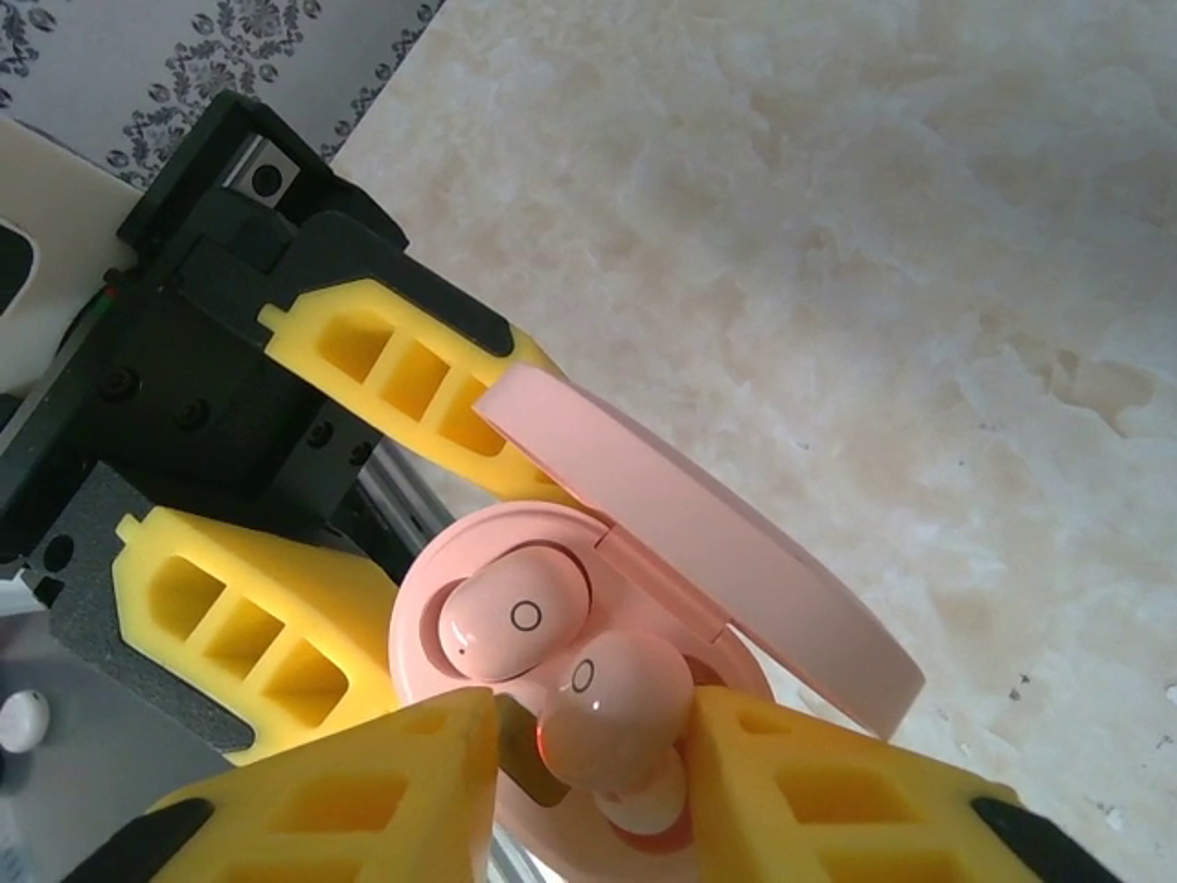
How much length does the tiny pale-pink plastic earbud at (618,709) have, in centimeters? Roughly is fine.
2 centimeters.
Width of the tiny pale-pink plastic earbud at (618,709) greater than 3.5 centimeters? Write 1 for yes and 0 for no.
0
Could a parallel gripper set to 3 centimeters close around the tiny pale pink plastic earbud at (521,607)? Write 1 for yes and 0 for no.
1
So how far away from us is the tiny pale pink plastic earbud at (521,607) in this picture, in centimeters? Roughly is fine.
10 centimeters.
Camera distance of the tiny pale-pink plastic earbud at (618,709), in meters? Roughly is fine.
0.08 meters.
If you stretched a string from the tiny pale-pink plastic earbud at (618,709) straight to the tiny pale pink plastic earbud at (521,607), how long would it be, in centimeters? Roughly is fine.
2 centimeters.
